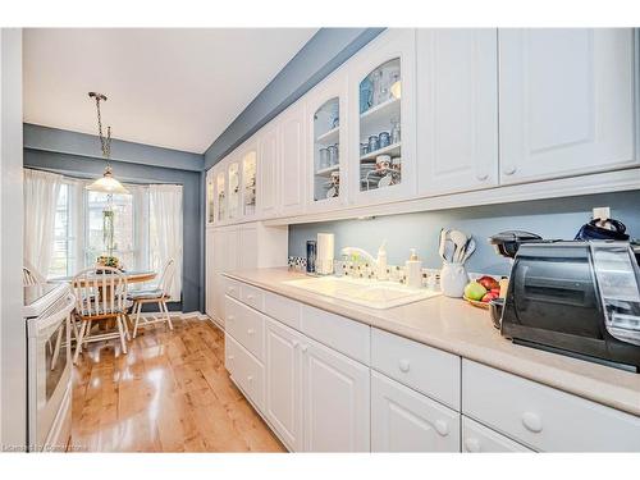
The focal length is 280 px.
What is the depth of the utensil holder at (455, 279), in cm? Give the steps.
Opposite edges: (454, 262), (454, 298)
True size ~ 16.3 cm
Size in pixels = 298 - 262 = 36 px
Distance = focal length * true size / size in pixels = 280 * 16.3 / 36 = 126.8 cm
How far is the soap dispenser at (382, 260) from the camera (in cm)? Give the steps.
Opposite edges: (383, 240), (383, 279)
True size ~ 23.4 cm
Size in pixels = 279 - 240 = 39 px
Distance = focal length * true size / size in pixels = 280 * 23.4 / 39 = 168.0 cm
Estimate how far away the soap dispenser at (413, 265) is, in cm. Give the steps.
Opposite edges: (414, 248), (413, 287)
True size ~ 20.5 cm
Size in pixels = sqrt((414 - 413)**2 + (287 - 248)**2) = 39 px
Distance = focal length * true size / size in pixels = 280 * 20.5 / 39 = 147.2 cm
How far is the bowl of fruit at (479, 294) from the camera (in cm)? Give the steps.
Opposite edges: (463, 292), (500, 292)
True size ~ 14.8 cm
Size in pixels = 500 - 463 = 37 px
Distance = focal length * true size / size in pixels = 280 * 14.8 / 37 = 112.0 cm
